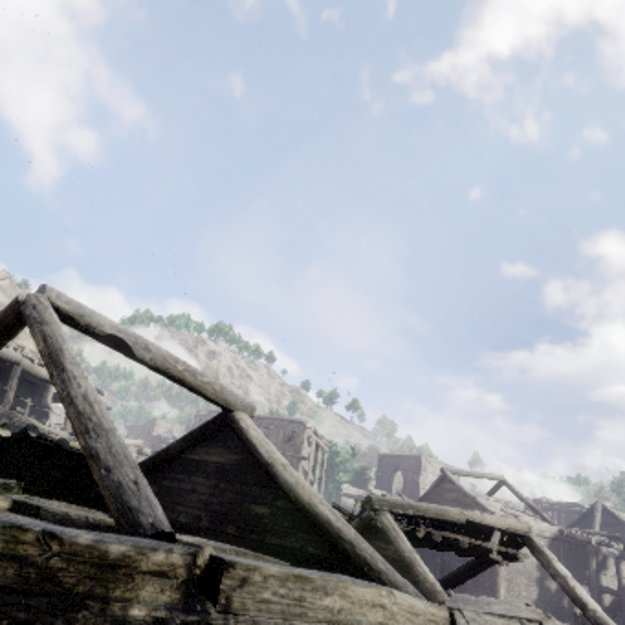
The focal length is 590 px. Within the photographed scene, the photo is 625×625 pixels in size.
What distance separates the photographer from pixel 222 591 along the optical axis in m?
5.07

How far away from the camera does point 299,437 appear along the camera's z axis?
4944 centimetres

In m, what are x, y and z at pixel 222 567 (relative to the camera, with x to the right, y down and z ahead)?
(-0.81, 2.18, 5.11)

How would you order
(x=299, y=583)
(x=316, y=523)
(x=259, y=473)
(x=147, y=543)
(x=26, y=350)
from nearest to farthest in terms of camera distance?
(x=147, y=543), (x=299, y=583), (x=316, y=523), (x=259, y=473), (x=26, y=350)

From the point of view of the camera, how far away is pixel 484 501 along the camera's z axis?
139 feet

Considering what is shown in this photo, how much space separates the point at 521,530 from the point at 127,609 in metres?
16.4

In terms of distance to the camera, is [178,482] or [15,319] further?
[178,482]

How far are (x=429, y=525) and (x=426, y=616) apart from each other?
10.3m

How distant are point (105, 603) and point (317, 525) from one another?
5761mm

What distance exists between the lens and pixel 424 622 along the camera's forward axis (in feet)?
25.3

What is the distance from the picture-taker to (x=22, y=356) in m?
25.3

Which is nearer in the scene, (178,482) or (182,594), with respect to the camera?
(182,594)

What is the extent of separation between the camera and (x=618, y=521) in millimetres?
49445

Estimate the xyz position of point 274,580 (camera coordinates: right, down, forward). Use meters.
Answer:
(-0.41, 2.46, 5.59)

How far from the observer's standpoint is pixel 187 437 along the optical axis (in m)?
12.0

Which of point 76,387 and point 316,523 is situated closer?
point 76,387

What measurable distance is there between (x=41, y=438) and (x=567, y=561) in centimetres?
4001

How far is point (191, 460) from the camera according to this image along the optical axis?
1184cm

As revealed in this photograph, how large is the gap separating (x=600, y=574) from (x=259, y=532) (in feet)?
132

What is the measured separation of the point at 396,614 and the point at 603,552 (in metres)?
39.0

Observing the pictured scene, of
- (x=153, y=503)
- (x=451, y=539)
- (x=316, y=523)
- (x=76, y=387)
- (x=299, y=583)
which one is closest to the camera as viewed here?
(x=153, y=503)

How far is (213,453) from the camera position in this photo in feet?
38.1

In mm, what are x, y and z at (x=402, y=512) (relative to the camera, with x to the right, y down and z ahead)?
(2258, 5417, 17037)
